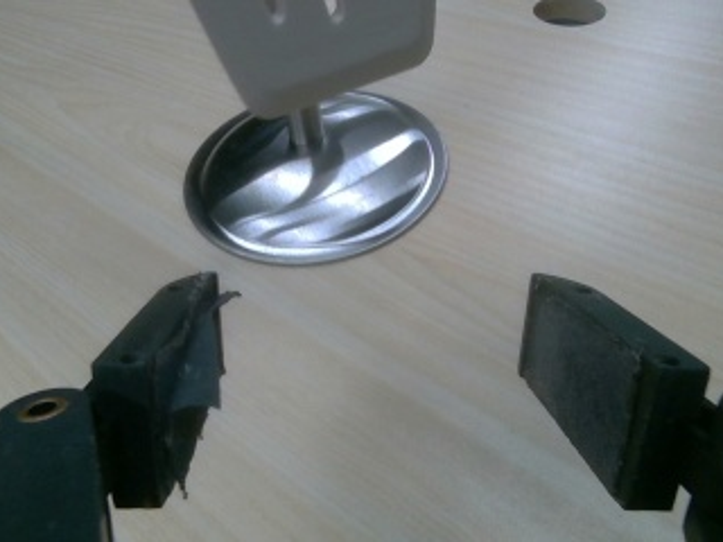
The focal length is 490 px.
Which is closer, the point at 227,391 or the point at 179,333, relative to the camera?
the point at 179,333

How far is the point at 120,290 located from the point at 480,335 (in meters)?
0.170

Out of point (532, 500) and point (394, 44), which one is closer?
point (394, 44)

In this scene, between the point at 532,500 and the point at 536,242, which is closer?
the point at 532,500

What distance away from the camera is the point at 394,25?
12.7cm

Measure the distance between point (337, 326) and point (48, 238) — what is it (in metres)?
0.173

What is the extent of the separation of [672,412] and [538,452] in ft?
0.386

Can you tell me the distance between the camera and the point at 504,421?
0.607 feet

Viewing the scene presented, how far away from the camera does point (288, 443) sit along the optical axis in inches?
7.22

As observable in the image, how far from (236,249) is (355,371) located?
0.089 m

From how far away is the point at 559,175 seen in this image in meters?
0.262

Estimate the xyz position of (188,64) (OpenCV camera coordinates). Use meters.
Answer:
(-0.131, -0.157, 0.363)

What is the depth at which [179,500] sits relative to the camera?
0.172m

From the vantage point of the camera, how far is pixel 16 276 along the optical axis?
243 millimetres

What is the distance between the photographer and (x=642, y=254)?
0.228m

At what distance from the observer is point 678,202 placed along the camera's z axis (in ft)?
0.807

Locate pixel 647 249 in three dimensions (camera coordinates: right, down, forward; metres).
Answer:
(0.128, -0.010, 0.230)
